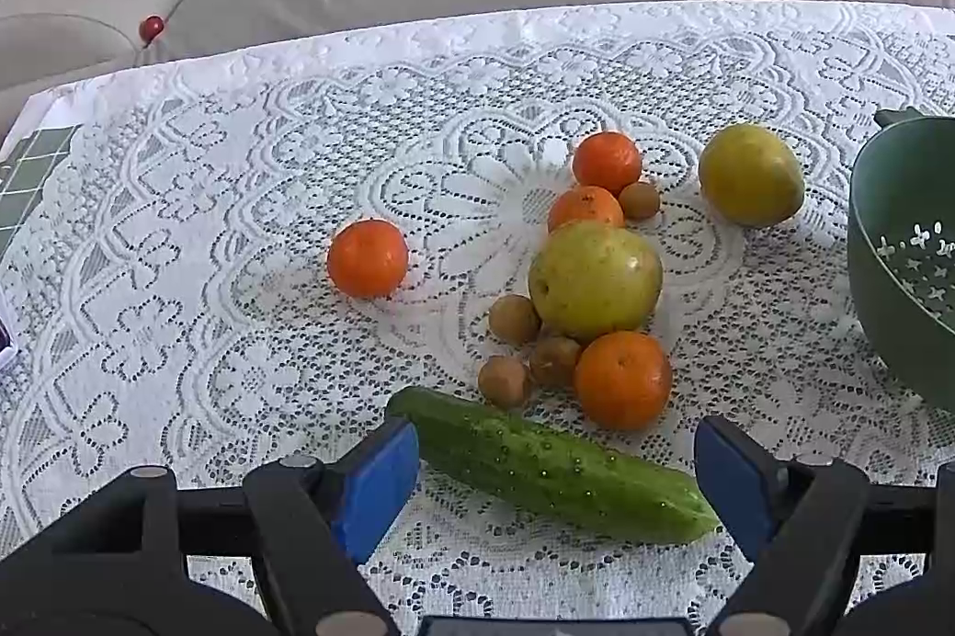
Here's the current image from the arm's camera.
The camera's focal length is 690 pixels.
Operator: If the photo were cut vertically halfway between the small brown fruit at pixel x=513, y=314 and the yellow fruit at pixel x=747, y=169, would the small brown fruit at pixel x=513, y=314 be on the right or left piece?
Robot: left
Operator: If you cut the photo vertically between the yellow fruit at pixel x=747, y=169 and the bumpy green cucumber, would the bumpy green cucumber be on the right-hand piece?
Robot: no
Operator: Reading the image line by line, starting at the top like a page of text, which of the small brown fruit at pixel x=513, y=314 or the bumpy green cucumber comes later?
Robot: the bumpy green cucumber
